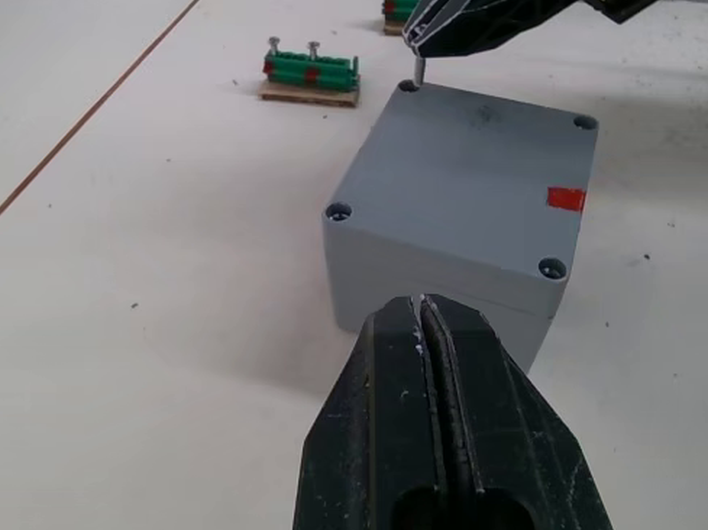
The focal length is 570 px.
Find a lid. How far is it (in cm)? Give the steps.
Pixel: (472, 191)
Endpoints: (357, 158), (582, 205)
Size in pixels = √((582 - 357)² + (205 - 158)²) = 230 px
Physical size ≈ 7.0 cm
Depth = focal length · physical size / size in pixels = 570 · 7.0 / 230 = 17.3 cm
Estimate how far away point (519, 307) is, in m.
0.162
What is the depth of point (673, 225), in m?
0.237
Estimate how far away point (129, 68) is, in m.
0.316
